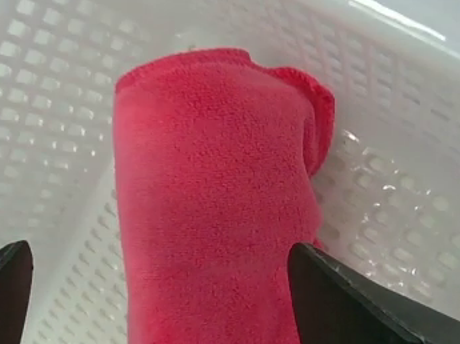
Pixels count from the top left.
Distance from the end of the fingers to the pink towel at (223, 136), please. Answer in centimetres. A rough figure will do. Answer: 7 centimetres
